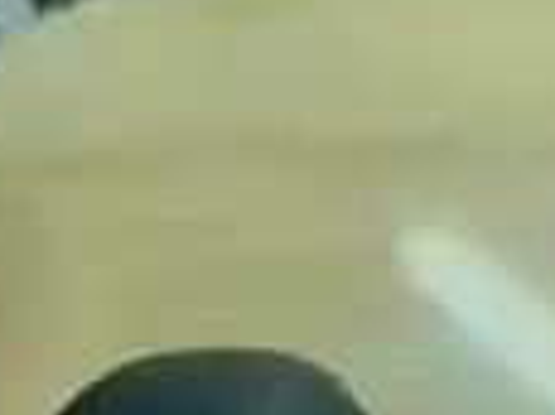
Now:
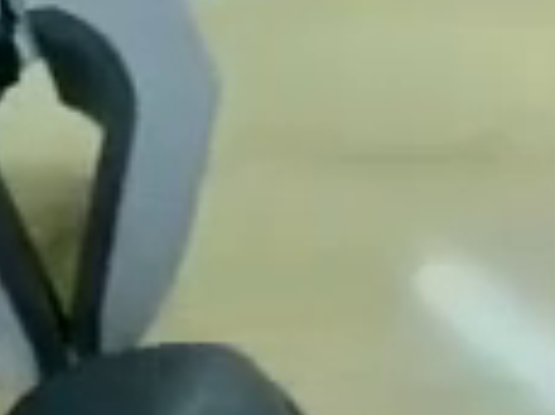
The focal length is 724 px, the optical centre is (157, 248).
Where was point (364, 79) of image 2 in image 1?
[345, 74]
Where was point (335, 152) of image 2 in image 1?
[314, 152]
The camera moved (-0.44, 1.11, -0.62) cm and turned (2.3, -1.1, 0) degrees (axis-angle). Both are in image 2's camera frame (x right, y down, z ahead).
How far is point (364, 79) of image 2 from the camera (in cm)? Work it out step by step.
In image 1: (345, 74)
Lens distortion: too large to triangulate
Depth ≈ 28.1 cm
